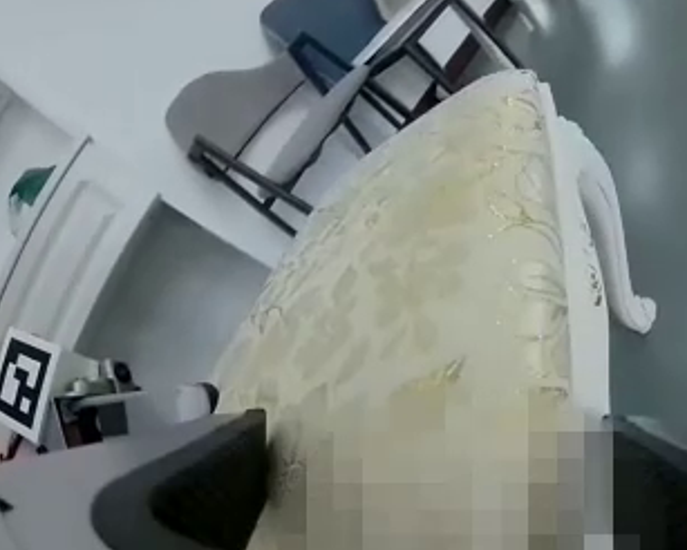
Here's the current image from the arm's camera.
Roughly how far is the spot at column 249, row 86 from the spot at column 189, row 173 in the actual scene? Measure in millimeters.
approx 343 millimeters

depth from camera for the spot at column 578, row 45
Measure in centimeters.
Around 80.3 centimeters.

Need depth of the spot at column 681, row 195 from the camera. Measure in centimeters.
It's about 39.1 centimeters away.

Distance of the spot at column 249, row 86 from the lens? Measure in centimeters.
It's roughly 104.3 centimeters from the lens.

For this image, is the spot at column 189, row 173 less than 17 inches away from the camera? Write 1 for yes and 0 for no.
0

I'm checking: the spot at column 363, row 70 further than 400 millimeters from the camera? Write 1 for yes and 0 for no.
1

